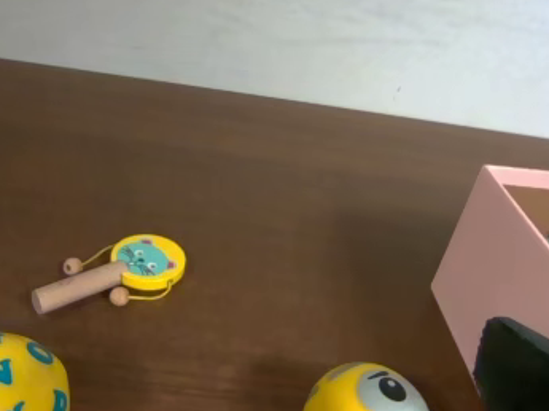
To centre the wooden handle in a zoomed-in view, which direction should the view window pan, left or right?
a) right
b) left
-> b
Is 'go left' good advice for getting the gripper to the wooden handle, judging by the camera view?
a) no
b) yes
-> b
